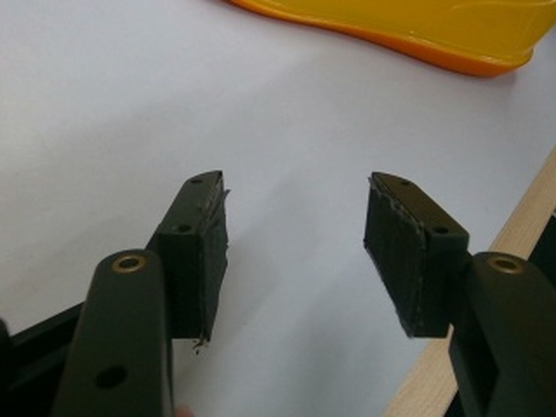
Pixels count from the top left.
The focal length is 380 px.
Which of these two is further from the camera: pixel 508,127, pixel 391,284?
pixel 508,127

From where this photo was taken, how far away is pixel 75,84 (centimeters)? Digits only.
14.8

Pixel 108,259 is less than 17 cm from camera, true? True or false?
true

